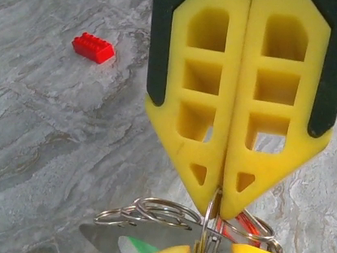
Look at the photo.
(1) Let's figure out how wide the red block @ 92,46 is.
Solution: 3.7 centimetres
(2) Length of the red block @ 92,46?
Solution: 6.9 centimetres
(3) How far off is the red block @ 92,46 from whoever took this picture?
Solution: 48.7 centimetres
